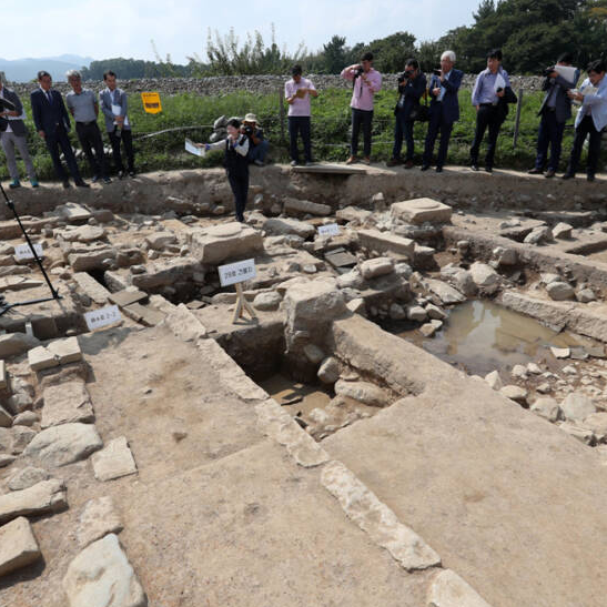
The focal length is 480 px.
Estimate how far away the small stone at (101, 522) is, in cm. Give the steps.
Endpoints: (74, 535), (120, 515)
Real size ~ 25.4 cm
Size in pixels = sqrt((120 - 74)**2 + (535 - 515)**2) = 50 px
Distance = focal length * real size / size in pixels = 480 * 25.4 / 50 = 243.8 cm
